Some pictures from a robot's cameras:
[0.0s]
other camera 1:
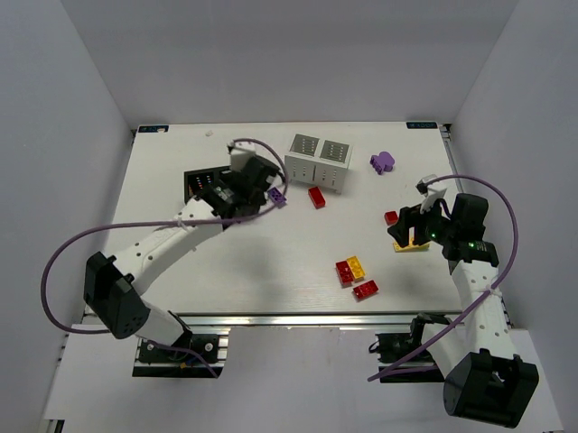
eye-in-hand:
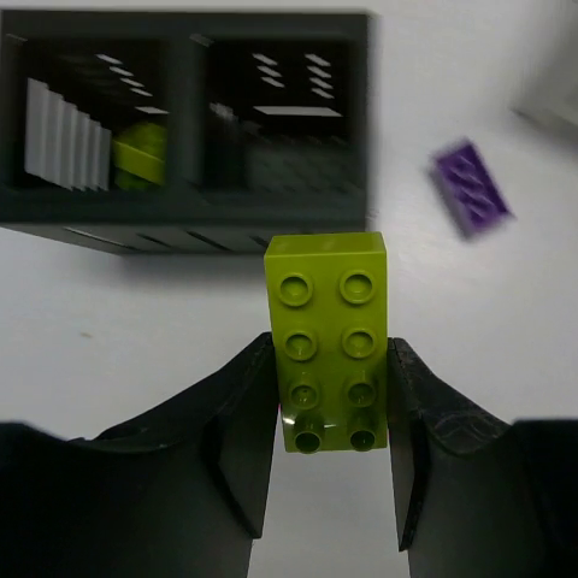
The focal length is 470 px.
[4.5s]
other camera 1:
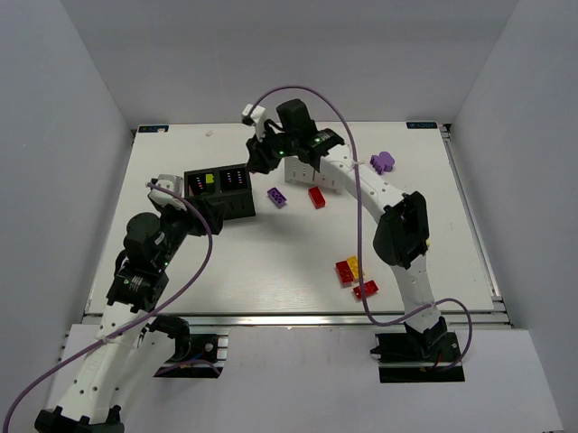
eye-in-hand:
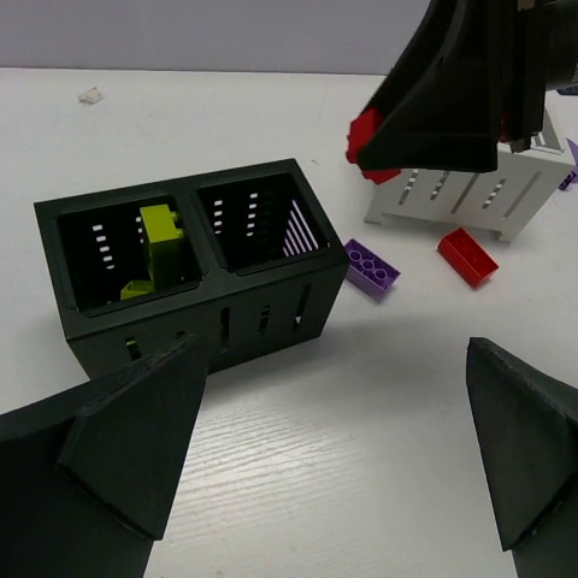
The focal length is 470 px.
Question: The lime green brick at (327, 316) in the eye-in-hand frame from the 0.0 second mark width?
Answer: About 0.031m

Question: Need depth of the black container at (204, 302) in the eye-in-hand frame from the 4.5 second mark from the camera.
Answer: About 0.303m

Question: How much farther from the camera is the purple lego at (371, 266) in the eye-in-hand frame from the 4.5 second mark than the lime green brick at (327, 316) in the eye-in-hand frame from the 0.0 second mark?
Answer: 0.359m

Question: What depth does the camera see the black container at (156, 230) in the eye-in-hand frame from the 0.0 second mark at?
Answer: About 0.252m

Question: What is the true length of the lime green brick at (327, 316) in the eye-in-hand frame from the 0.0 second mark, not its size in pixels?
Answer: About 0.067m

